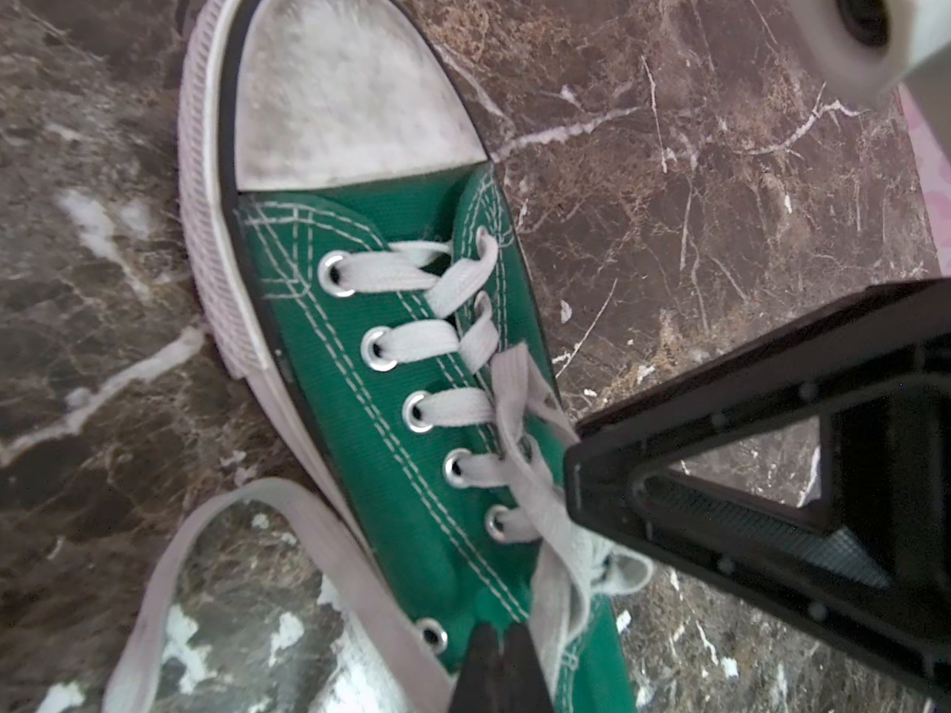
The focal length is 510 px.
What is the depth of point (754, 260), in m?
0.300
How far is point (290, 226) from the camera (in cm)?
11.1
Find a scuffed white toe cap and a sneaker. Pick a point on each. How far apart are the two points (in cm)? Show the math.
Scuffed white toe cap: pixel (350, 112), depth ≈ 11.8 cm
Sneaker: pixel (350, 236), depth ≈ 11.5 cm
Offset in the image plane ≈ 2.7 cm
Depth offset = 11.8 − 11.5 = 0.3 cm
Distance = √(offset in the image plane² + depth offset²) = √(2.7² + 0.3²) = 2.7 cm
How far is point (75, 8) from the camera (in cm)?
12.5
